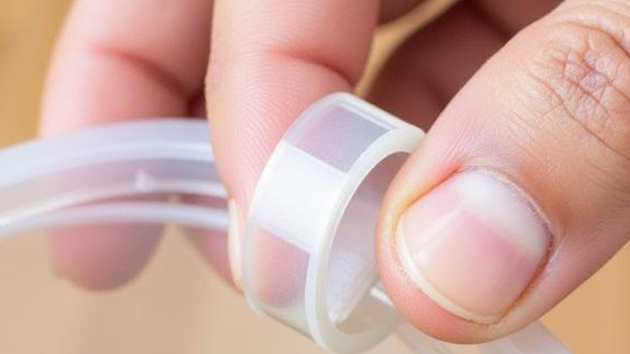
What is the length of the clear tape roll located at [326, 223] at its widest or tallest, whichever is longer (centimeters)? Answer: 2.6 cm
